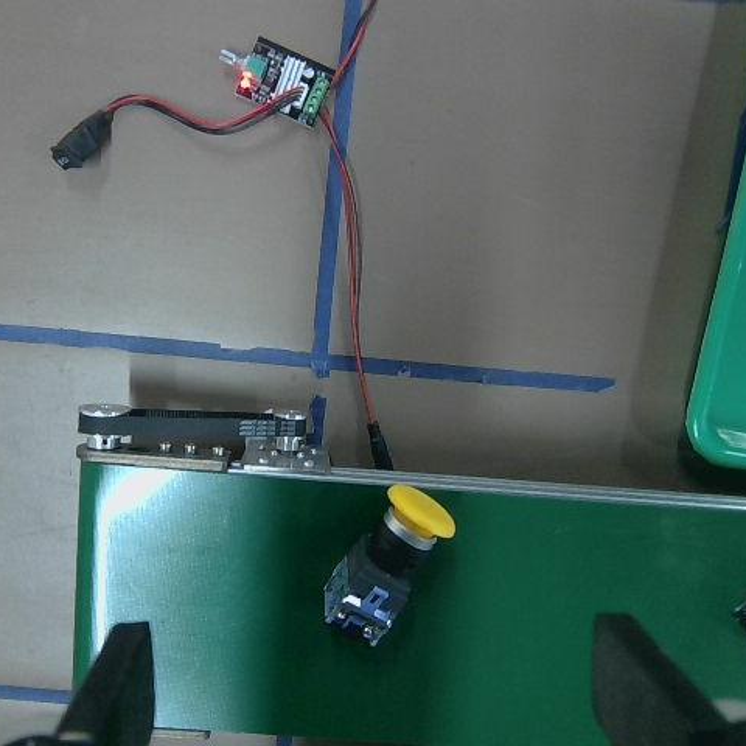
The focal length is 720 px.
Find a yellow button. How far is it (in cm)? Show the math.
Pixel: (418, 512)
Edges: (387, 491), (453, 535)
Size in the image = √((453 − 387)² + (535 − 491)²) = 79 px
Real size ≈ 3.9 cm
Distance = focal length × real size / size in the image = 720 × 3.9 / 79 = 35.5 cm
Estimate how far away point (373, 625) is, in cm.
37.3
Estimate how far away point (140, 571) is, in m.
0.39
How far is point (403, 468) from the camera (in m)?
0.46
